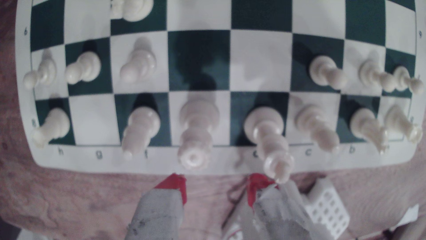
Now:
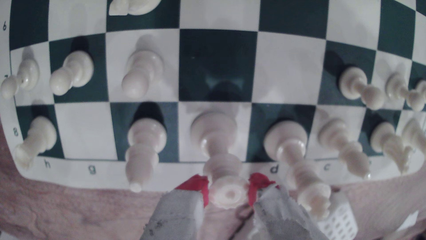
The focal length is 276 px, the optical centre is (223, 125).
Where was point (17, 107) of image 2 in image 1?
[36, 101]
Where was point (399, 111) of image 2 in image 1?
[378, 98]
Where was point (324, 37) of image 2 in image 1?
[290, 31]
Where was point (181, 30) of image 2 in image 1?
[168, 32]
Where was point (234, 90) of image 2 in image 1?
[214, 80]
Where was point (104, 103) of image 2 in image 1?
[109, 94]
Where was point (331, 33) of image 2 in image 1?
[297, 26]
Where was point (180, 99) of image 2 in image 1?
[170, 90]
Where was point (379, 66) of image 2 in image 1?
[349, 54]
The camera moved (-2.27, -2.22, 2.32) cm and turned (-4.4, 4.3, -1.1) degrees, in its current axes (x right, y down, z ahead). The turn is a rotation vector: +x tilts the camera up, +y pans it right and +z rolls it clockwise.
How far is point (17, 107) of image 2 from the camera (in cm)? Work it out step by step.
Same point in image 1: (36, 101)
Lens distortion: too large to triangulate
Depth ≈ 12.6 cm
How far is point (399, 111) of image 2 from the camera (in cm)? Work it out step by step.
Same point in image 1: (378, 98)
Lens distortion: too large to triangulate
Depth ≈ 15.6 cm
